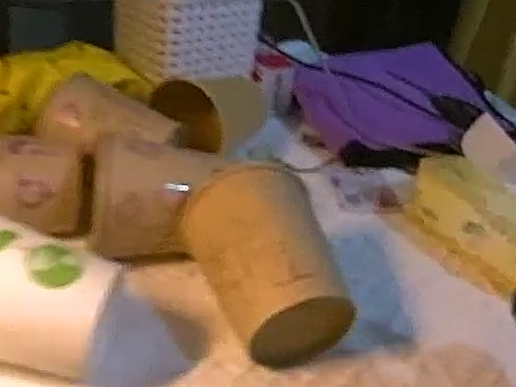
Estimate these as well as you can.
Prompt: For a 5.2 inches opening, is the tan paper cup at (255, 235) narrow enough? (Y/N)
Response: Y

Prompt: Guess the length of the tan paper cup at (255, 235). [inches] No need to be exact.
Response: 4

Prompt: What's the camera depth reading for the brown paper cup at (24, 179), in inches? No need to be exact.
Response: 12

